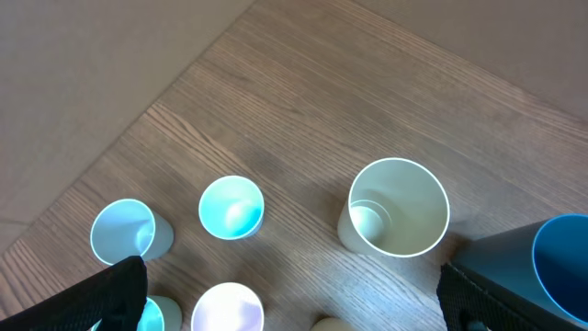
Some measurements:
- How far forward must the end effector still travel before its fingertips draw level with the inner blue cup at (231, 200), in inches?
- 11.1 inches
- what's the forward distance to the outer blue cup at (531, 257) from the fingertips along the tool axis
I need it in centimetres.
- 12.7 centimetres
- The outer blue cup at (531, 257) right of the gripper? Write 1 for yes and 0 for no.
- 1
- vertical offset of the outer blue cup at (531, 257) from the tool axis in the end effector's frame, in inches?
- 4.5 inches down
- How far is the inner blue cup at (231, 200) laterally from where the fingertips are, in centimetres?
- 8.8 centimetres left
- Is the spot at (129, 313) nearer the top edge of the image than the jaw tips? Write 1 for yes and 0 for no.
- 0
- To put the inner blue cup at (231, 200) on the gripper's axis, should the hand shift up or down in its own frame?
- down
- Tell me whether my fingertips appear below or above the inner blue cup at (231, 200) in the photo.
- below
